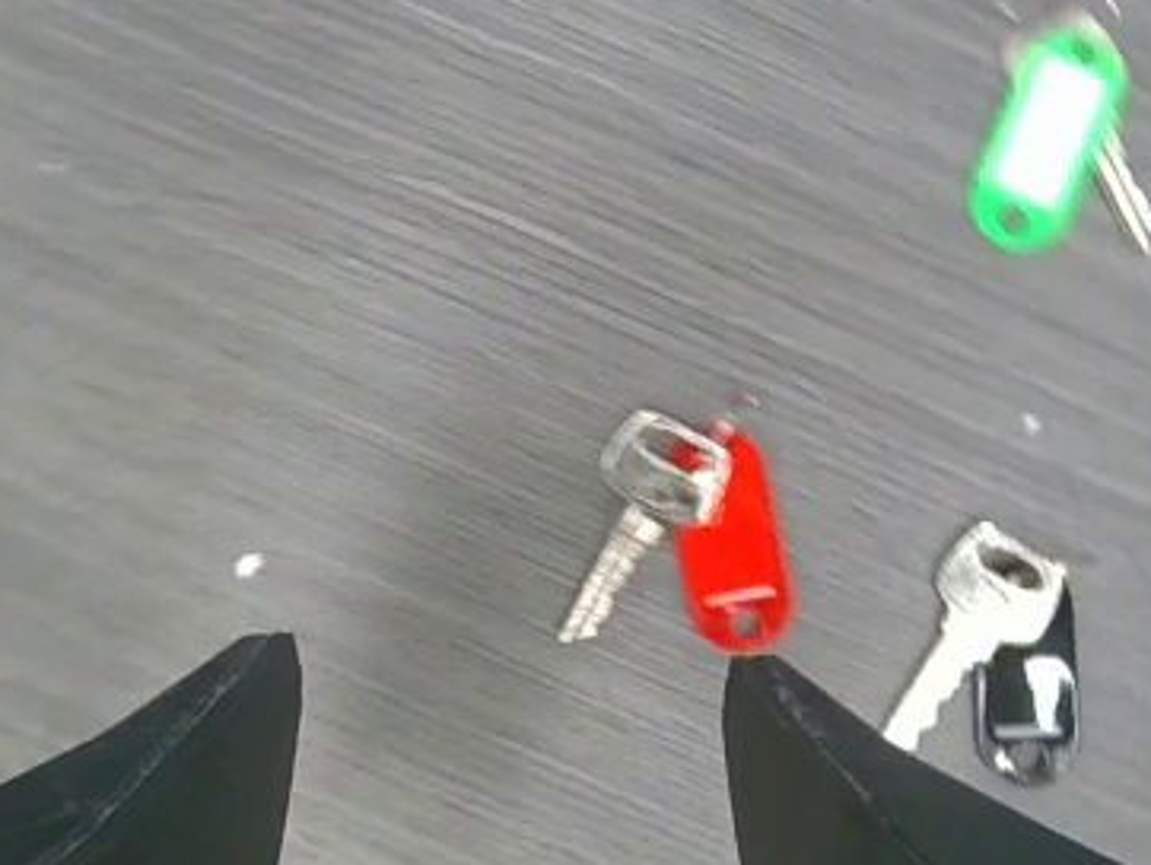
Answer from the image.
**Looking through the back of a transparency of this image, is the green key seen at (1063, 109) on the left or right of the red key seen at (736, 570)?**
left

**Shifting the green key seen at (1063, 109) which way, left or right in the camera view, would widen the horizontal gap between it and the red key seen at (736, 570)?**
right

